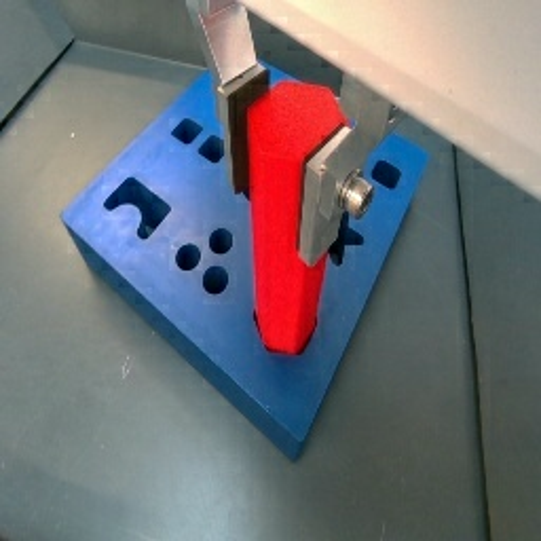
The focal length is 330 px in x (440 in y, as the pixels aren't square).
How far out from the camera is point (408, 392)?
0.842 feet

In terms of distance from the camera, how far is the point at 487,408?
0.242 metres

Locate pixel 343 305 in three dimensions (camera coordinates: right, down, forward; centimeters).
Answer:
(5.6, 1.9, 23.3)

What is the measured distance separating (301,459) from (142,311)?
0.148 metres

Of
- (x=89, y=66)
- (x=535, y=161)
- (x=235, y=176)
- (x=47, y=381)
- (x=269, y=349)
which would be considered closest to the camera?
(x=535, y=161)

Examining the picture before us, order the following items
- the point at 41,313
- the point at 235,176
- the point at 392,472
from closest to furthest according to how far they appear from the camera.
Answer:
the point at 235,176 → the point at 392,472 → the point at 41,313

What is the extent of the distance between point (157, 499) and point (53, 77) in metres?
0.416

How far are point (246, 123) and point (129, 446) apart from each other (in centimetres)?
19.7

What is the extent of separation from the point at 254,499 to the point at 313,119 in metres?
0.191

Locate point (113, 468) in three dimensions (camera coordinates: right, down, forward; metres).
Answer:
(-0.107, 0.105, 0.231)

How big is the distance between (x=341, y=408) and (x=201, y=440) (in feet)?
0.347

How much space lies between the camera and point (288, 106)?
0.128 meters

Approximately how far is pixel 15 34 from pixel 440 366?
547mm

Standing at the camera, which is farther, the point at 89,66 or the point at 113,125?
the point at 89,66

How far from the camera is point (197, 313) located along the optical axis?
227 mm

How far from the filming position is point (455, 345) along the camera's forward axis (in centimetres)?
27.4

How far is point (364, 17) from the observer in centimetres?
7.3

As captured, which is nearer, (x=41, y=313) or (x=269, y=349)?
(x=269, y=349)

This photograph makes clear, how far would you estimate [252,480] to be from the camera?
0.229 metres

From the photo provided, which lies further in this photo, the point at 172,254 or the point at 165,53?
the point at 165,53

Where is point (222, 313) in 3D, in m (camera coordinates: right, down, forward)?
(-0.029, 0.023, 0.228)

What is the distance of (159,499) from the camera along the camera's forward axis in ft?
0.733

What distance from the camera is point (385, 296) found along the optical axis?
292mm
